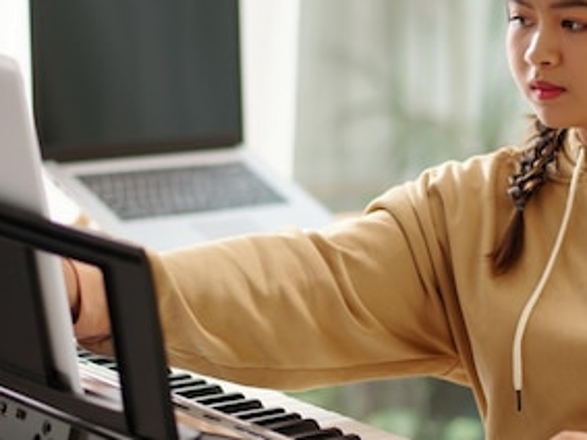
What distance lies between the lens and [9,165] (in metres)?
1.48

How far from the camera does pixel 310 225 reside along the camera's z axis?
2.60 meters

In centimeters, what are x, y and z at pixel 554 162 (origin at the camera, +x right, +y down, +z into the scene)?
(26, -6, 192)

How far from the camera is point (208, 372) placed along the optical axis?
184 cm

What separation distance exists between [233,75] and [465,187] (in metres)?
0.96

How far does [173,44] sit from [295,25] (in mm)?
491

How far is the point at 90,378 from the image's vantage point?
5.45 feet

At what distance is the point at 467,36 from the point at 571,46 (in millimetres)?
1795

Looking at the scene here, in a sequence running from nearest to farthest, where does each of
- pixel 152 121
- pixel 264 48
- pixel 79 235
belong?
pixel 79 235 < pixel 152 121 < pixel 264 48

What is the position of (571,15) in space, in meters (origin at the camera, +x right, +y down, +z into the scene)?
(0.25, -0.18, 1.77)

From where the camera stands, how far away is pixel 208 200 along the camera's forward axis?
105 inches

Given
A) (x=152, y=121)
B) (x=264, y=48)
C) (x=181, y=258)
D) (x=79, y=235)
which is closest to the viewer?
(x=79, y=235)

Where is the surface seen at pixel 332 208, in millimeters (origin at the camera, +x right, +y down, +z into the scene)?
(71, -21, 3559)

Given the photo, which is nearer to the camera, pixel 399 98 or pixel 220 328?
pixel 220 328

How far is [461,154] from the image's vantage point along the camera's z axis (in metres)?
3.61

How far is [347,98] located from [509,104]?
1.03ft

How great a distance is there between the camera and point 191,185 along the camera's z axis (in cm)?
270

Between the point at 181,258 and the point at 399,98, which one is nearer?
the point at 181,258

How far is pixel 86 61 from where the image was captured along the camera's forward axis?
2.70 meters

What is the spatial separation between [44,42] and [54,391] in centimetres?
124

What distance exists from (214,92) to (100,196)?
315mm

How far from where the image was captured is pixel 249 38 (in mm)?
3228
